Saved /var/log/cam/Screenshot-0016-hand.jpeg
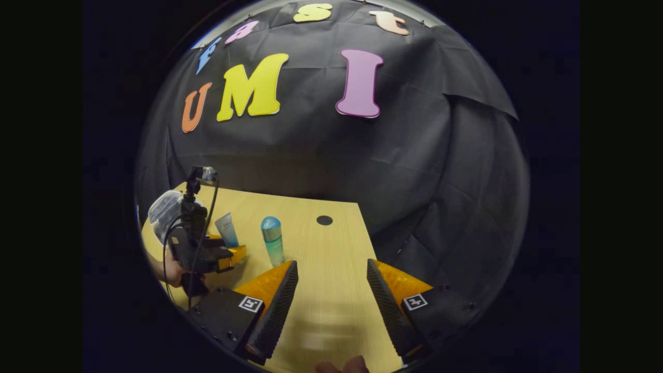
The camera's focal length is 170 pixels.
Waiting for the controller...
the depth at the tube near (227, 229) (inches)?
13.6
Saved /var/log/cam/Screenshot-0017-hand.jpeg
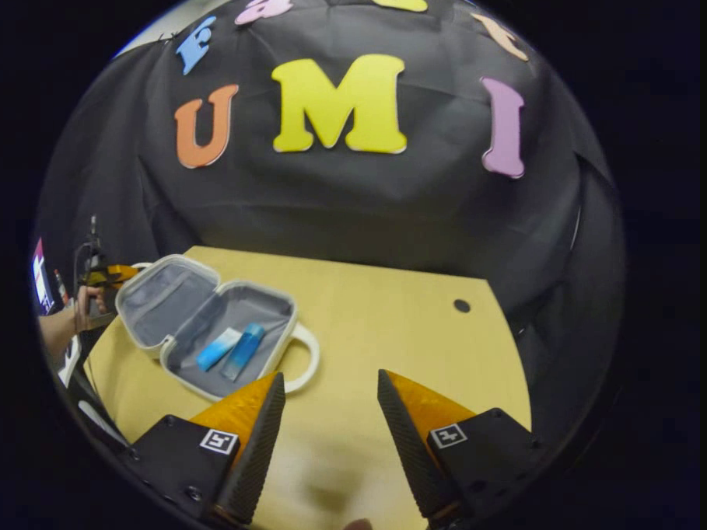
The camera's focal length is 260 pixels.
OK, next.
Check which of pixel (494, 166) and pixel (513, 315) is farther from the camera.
pixel (513, 315)
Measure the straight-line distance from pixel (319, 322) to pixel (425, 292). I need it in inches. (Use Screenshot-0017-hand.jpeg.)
12.6
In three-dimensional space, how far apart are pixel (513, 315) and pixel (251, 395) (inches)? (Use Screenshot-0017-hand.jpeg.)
41.9
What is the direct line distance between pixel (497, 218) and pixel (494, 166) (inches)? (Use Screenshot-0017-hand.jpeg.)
7.2
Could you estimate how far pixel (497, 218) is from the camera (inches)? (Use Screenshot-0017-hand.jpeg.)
27.1
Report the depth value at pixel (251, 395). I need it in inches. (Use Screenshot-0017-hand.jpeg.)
4.2
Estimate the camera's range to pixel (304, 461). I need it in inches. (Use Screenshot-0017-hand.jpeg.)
11.0
